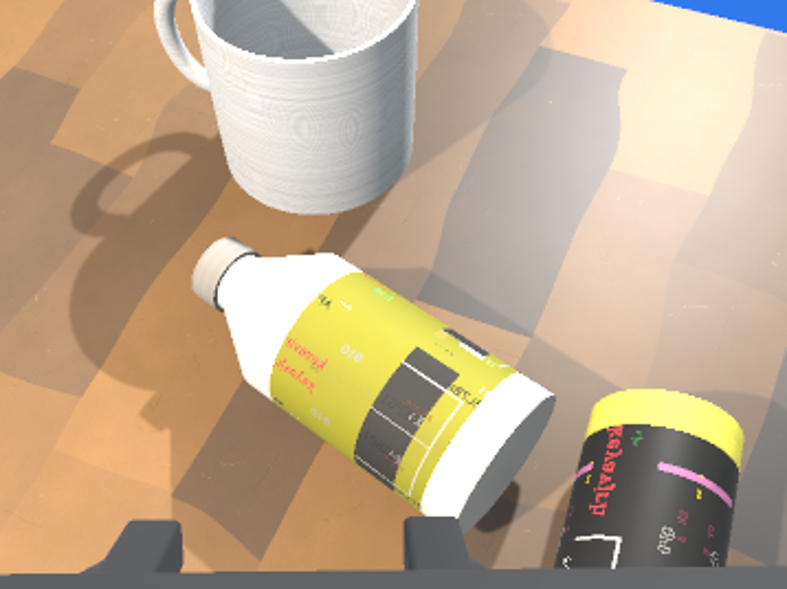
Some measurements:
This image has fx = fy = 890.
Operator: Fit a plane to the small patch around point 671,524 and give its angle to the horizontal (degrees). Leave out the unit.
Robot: 7
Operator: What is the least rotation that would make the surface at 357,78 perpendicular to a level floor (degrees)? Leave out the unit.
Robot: 0
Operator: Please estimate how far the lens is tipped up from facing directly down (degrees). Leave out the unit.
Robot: 36
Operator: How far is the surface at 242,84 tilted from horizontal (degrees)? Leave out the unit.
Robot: 90
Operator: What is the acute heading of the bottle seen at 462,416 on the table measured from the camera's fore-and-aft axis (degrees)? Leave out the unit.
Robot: 52
